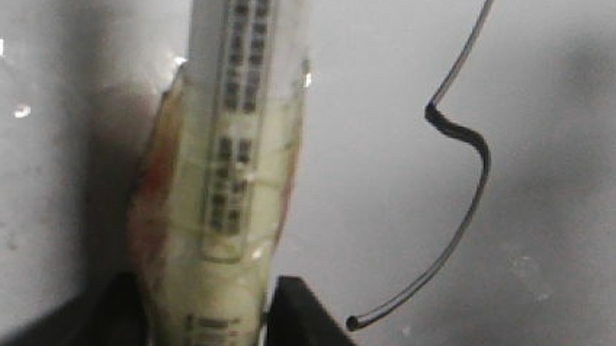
Q1. In end-effector terms, how much left/right and up/down until the tool tip points at the marker near (243, 167)?
A1. Right 0.4 cm, up 3.8 cm

Q2. How much distance separates the camera from the marker near (243, 167)?
A2. 8.1 cm

